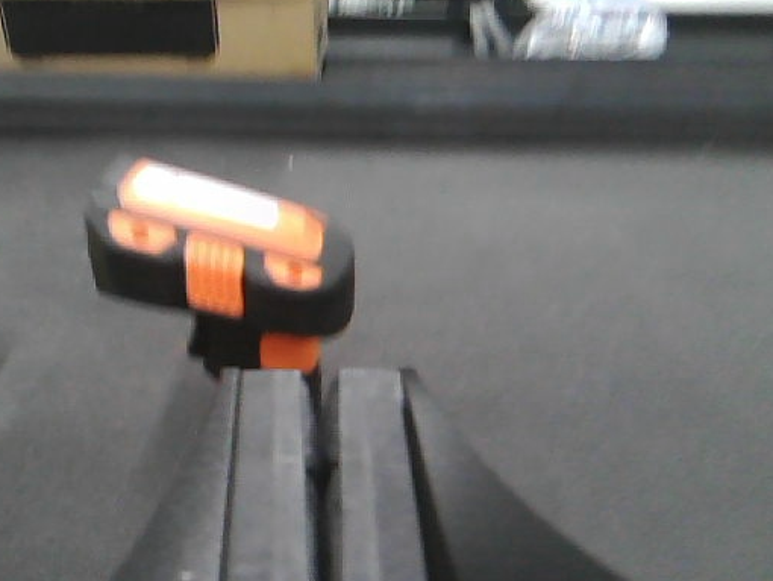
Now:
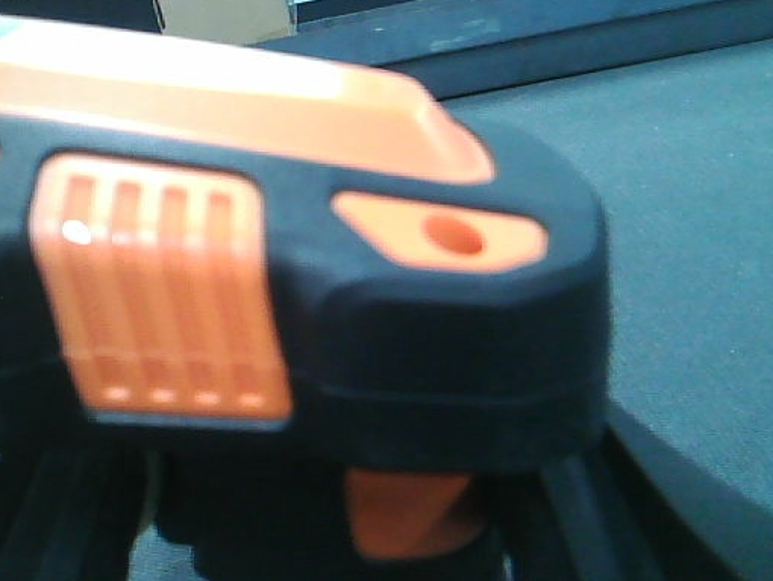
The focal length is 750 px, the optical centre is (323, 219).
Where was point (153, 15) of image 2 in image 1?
[212, 36]
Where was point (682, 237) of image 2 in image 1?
[526, 281]
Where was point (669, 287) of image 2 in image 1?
[500, 311]
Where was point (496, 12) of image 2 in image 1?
[469, 89]
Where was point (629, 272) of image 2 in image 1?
[483, 297]
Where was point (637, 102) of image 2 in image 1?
[553, 177]
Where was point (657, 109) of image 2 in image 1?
[562, 186]
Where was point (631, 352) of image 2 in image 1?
[459, 344]
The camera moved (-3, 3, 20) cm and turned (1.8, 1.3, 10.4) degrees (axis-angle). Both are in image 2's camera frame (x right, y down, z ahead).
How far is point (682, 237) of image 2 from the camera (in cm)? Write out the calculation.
Same point in image 1: (526, 281)
Lens distortion: small
With the camera's turn undone = (526, 281) rotated by (-1.8, -1.3, -10.4) degrees = (518, 268)
Disparity in x = 518 - 682 = -164 px
Pixels from centre = 518 - 323 = 195 px
Depth = (focal length * move right - pixels from centre * move ahead) / disparity = (750 * (-3) - 195 * 20) / (-164) = (-2250 - 3900) / (-164) = -6150 / (-164) = 37.5 cm
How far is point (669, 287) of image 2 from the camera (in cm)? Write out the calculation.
Same point in image 1: (500, 311)
Lens distortion: small
With the camera's turn undone = (500, 311) rotated by (-1.8, -1.3, -10.4) degrees = (499, 302)
Disparity in x = 499 - 669 = -170 px
Pixels from centre = 499 - 323 = 176 px
Depth = (focal length * move right - pixels from centre * move ahead) / disparity = (750 * (-3) - 176 * 20) / (-170) = (-2250 - 3520) / (-170) = -5770 / (-170) = 33.9 cm
